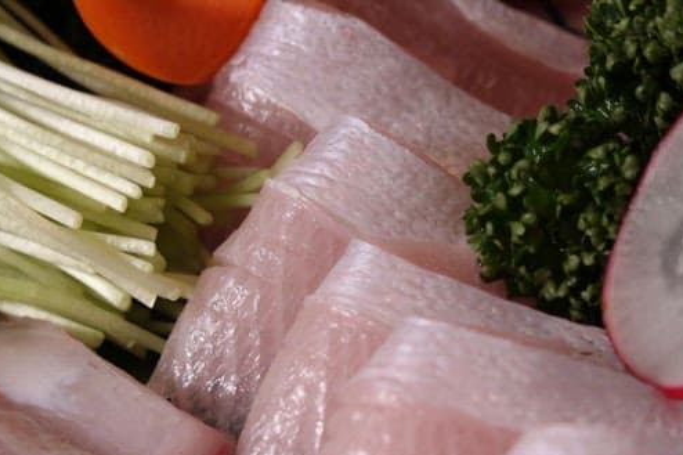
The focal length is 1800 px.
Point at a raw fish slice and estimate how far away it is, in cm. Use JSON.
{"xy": [304, 256], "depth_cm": 19.4}
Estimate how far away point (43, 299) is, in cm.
20.1
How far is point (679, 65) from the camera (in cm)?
17.9
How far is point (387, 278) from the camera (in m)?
0.18
